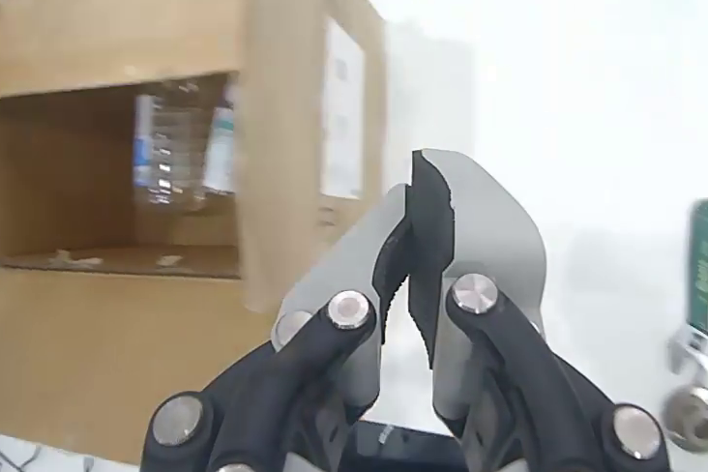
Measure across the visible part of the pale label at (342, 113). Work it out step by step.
Real span ≈ 12.7 cm
Edges: (341, 197), (344, 31)
Span in the image = √((344 − 341)² + (197 − 31)²) = 166 px
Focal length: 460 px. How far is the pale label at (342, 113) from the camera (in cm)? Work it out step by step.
Distance = focal length × real span / span in the image = 460 × 12.7 / 166 = 35.2 cm
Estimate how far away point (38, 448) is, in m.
1.346
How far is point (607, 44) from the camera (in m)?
0.414
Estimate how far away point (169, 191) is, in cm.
45.6
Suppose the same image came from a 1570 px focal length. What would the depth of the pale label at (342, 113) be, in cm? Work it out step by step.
Distance = focal length × real span / span in the image = 1570 × 12.7 / 166 = 120.1 cm
